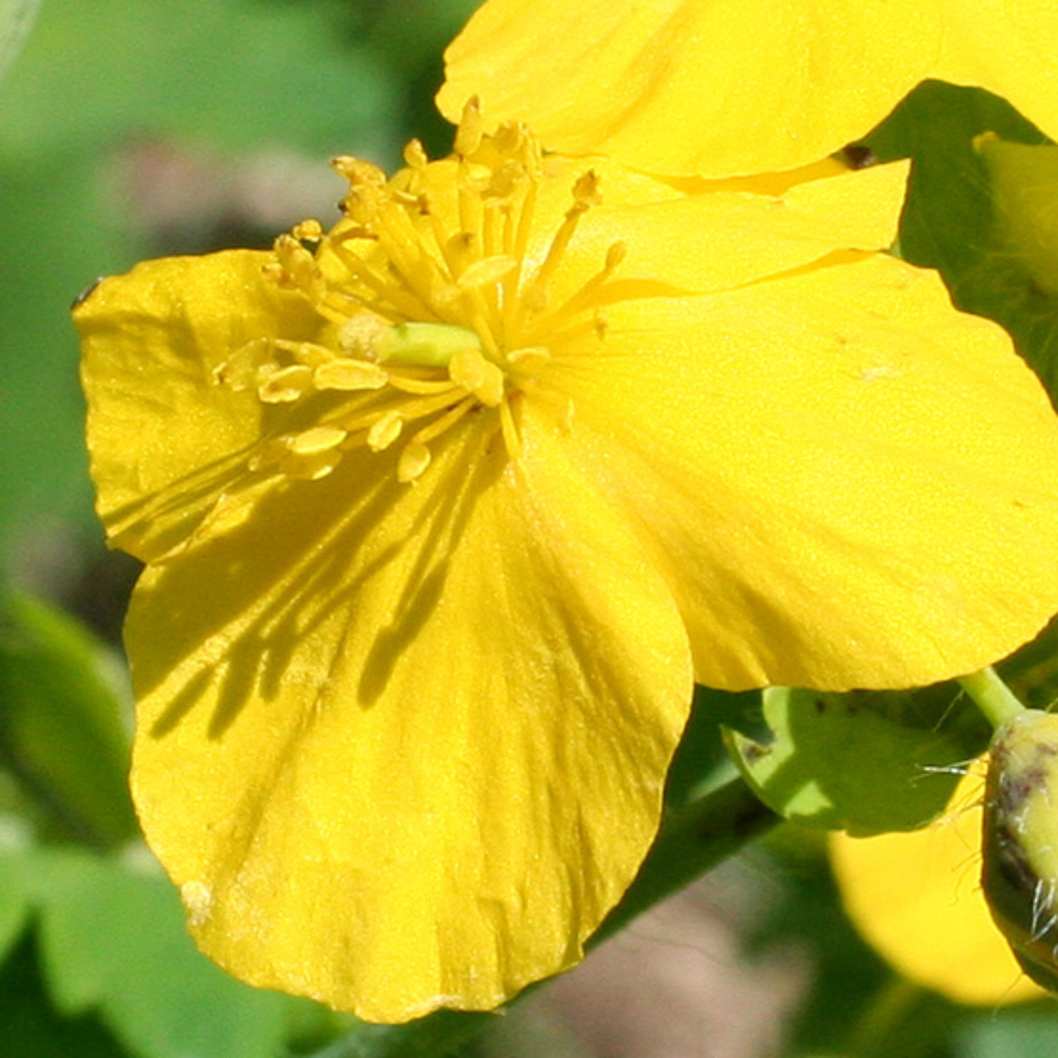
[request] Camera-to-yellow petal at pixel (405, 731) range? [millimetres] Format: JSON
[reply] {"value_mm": 90}
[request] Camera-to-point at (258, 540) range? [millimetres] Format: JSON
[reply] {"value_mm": 93}
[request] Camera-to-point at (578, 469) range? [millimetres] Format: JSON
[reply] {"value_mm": 92}
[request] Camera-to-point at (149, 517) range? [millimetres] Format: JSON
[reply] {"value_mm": 94}
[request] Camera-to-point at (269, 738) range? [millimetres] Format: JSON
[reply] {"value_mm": 91}
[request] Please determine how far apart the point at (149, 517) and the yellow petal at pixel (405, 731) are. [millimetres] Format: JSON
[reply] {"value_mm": 9}
